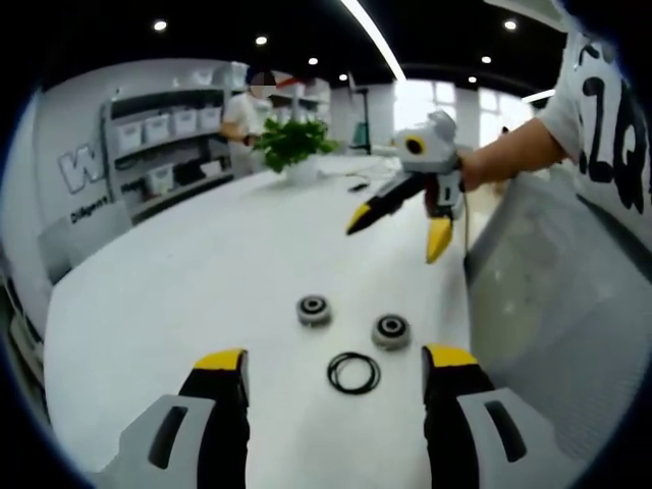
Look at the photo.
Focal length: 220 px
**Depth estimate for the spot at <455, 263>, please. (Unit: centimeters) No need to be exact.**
33 centimeters.

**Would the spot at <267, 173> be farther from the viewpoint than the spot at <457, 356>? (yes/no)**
Yes.

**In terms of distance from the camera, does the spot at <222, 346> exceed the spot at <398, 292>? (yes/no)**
No.

